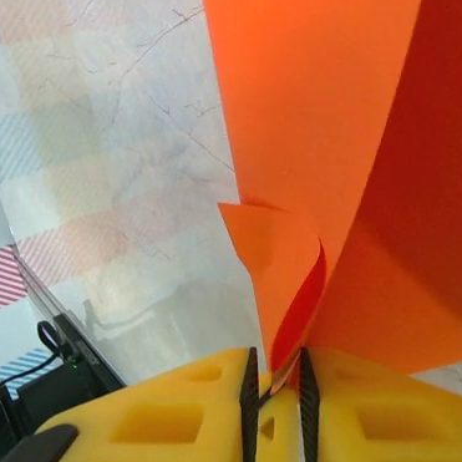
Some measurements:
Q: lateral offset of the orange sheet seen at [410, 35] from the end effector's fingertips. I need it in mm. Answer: 23 millimeters right.
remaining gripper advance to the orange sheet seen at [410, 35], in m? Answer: 0.023 meters.
